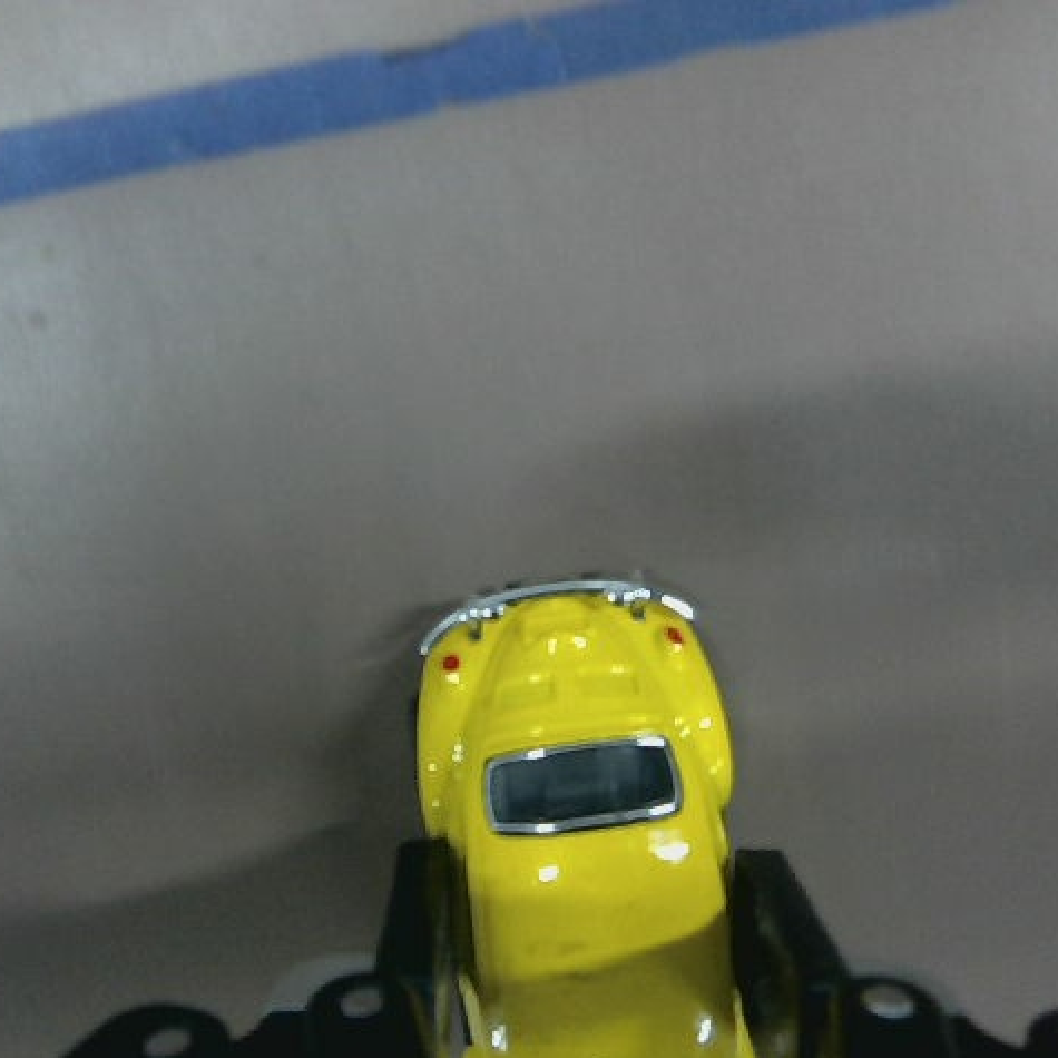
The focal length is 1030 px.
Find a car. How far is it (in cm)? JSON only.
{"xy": [575, 733], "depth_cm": 13.8}
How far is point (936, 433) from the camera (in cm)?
16.1
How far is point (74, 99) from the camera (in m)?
0.153
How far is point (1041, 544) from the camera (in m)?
0.164
